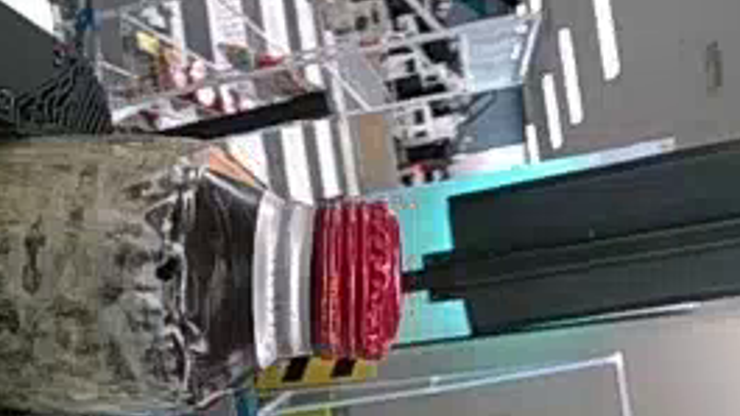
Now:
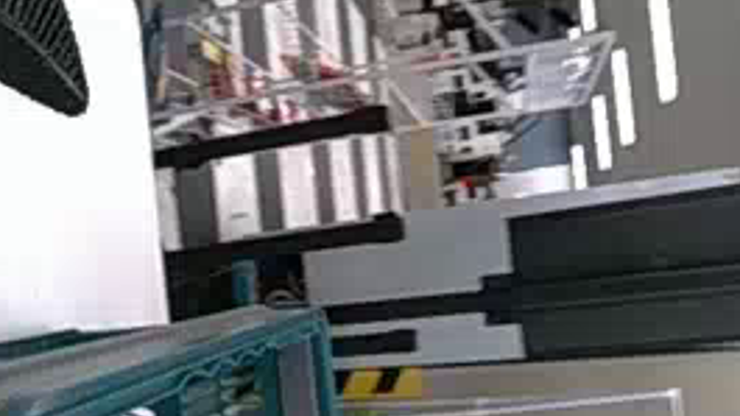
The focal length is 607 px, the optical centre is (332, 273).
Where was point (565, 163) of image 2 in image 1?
[520, 143]
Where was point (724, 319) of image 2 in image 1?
[655, 284]
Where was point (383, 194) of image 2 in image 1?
[340, 180]
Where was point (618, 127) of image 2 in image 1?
[568, 104]
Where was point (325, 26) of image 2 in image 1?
[269, 12]
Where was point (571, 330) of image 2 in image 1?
[512, 303]
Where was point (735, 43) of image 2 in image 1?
[671, 18]
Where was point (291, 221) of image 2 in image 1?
hidden
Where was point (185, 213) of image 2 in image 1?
hidden
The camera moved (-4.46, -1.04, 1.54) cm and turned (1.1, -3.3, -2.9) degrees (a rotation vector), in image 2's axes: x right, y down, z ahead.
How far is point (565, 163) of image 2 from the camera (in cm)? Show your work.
Same point in image 1: (520, 143)
Lens distortion: small
With the camera's turn undone = (520, 143) rotated by (-1.1, 3.3, 2.9) degrees = (564, 163)
Disparity in x = 564 − 565 = -1 px, too small to triangulate
Depth by eye ≈ 628.9 cm
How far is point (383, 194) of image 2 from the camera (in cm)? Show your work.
Same point in image 1: (340, 180)
Lens distortion: small
With the camera's turn undone = (340, 180) rotated by (-1.1, 3.3, 2.9) degrees = (379, 193)
Disparity in x = 379 − 383 = -4 px, too small to triangulate
Depth by eye ≈ 576.0 cm
